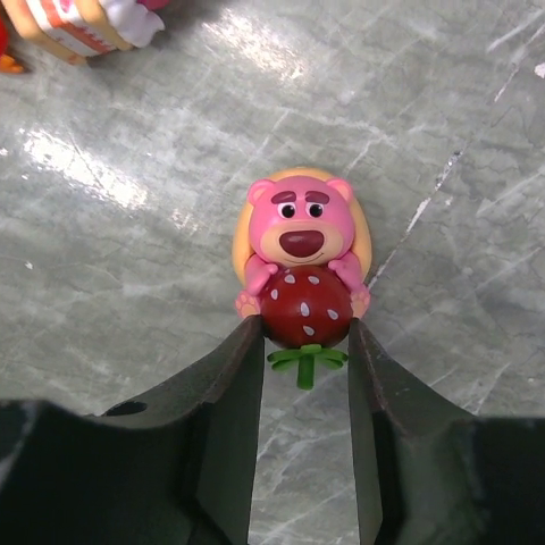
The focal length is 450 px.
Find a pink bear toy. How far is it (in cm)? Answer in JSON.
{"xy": [303, 218], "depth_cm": 14.5}
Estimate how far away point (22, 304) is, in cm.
18.3
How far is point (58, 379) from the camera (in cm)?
19.3
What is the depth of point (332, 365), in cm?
14.8
